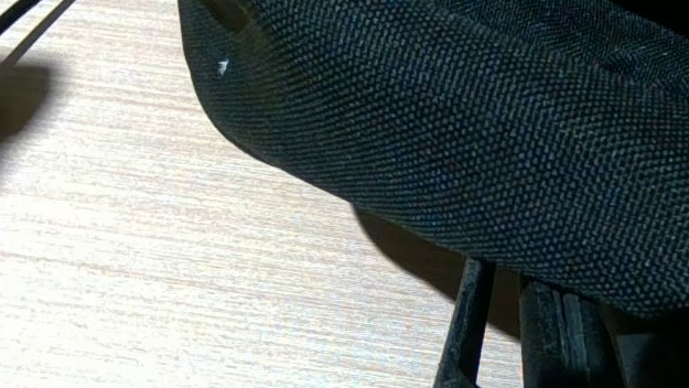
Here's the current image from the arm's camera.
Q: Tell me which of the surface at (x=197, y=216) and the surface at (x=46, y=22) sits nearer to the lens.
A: surface at (x=197, y=216)
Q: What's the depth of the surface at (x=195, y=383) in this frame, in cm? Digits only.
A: 22.5
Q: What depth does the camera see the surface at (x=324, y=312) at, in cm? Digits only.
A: 23.0
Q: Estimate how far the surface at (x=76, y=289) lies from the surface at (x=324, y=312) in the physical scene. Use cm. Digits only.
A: 7.9
